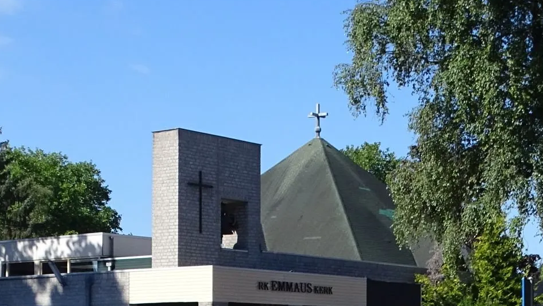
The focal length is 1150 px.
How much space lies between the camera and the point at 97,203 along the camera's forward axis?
79340mm

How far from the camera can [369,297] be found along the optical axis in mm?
34958

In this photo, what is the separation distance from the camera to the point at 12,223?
67.2m

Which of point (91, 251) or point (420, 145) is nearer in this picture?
point (420, 145)

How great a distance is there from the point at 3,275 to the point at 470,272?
609 inches

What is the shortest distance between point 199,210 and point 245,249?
2.34 metres

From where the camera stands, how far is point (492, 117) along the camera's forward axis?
764 inches

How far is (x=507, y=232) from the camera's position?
20321 millimetres

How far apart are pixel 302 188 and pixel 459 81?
82.0 feet

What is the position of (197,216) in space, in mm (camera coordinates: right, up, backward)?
(-2006, -1733, -31157)

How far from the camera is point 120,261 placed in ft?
111

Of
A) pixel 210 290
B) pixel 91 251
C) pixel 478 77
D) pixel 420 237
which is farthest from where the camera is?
pixel 91 251

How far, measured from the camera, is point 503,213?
2014 cm

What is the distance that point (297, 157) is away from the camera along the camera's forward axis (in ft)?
152

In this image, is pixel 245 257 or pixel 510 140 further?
pixel 245 257

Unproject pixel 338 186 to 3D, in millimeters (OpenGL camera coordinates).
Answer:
(2496, -1246, -42955)

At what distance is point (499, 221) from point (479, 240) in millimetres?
16123

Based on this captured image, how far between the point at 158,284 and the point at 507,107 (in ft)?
44.1

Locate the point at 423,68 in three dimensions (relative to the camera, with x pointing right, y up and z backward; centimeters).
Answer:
(274, 151, -2086)

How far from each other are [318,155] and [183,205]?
15.1m

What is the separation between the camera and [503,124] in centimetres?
1925

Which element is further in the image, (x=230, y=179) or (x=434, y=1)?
(x=230, y=179)

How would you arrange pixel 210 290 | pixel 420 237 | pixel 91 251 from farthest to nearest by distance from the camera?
1. pixel 91 251
2. pixel 210 290
3. pixel 420 237
